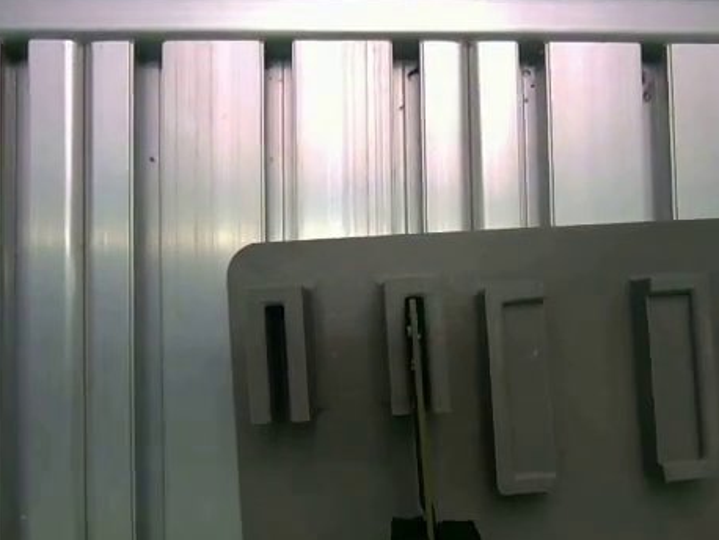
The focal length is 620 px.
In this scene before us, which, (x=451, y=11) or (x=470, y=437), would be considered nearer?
(x=470, y=437)

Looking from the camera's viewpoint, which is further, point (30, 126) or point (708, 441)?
point (30, 126)

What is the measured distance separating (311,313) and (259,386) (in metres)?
0.025

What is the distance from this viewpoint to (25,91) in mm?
200

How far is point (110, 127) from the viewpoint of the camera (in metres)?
0.197

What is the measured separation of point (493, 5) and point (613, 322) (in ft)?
0.349

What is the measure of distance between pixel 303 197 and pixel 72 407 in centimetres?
9.4

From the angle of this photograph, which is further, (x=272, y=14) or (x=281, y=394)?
(x=272, y=14)

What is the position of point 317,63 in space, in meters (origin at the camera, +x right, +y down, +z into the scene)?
(-0.013, -0.064, 0.198)

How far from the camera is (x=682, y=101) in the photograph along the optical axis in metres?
0.197

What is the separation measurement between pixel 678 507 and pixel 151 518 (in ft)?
0.519

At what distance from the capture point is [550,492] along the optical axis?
17.6 cm

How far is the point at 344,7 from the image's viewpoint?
0.199m

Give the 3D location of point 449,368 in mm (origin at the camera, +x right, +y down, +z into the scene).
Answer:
(26, 29, 179)

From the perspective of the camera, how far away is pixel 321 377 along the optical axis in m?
0.180

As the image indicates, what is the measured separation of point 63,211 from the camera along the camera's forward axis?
0.194m

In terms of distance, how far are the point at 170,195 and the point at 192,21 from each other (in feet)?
0.179

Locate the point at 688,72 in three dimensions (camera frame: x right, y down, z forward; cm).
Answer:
(10.6, -6.3, 19.8)

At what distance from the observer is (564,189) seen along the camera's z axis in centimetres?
19.4

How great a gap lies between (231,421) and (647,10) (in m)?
0.184

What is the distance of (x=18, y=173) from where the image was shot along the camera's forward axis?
0.646 ft
